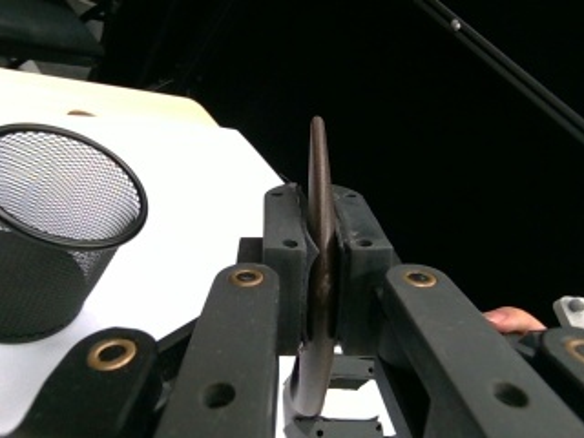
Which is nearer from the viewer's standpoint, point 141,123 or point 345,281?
point 345,281

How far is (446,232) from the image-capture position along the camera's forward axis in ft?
3.809

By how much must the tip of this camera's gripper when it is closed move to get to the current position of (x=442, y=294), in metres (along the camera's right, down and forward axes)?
(0.019, 0.012, -0.041)

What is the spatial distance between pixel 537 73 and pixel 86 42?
1.142 meters

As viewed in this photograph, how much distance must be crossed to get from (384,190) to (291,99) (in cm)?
44.8

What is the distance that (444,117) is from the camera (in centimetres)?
112.0

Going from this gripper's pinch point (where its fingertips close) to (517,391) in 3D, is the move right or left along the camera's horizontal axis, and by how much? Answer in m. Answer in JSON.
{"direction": "right", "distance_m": 0.022}

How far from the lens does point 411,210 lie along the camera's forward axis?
1.205m

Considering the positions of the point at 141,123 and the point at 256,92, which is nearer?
the point at 141,123

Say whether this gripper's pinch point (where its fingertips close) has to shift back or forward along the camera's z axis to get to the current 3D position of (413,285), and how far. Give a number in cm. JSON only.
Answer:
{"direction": "back", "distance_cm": 3.8}

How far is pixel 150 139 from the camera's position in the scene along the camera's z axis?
466mm

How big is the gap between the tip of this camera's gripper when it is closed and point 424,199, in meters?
1.139

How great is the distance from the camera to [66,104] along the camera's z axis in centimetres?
44.5

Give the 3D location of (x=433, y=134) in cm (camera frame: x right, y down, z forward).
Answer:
(40.5, -24.3, 114.2)

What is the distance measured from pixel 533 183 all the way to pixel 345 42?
67.7 centimetres

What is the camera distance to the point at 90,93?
489mm

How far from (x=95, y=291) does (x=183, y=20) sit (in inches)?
51.48

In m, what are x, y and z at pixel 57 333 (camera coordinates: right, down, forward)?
(-0.151, 0.074, 0.251)

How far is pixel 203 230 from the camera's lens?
415 mm

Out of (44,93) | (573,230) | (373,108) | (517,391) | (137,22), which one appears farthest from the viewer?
(137,22)

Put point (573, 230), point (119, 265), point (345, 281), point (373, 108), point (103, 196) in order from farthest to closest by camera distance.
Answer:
1. point (373, 108)
2. point (573, 230)
3. point (119, 265)
4. point (103, 196)
5. point (345, 281)

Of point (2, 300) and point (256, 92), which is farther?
point (256, 92)

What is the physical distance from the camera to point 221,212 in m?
0.460

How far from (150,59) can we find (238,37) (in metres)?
0.321

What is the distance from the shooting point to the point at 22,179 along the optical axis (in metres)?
0.223

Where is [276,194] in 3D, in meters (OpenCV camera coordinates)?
(-0.005, -0.007, 0.116)

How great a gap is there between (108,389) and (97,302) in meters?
0.262
